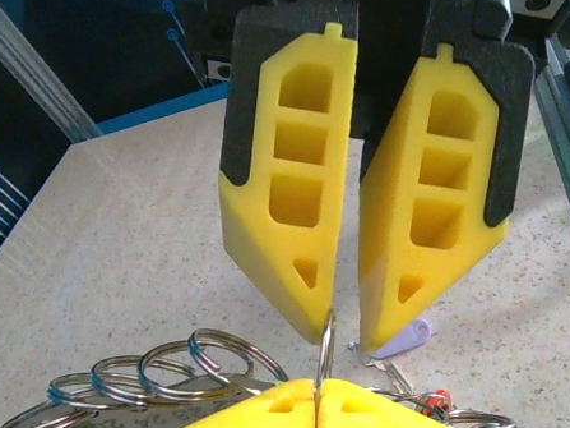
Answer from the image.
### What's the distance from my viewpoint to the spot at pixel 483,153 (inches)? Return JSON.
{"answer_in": 4.2}

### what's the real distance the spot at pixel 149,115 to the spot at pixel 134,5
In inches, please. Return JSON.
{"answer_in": 6.7}

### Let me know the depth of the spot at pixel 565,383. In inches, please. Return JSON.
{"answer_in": 11.1}

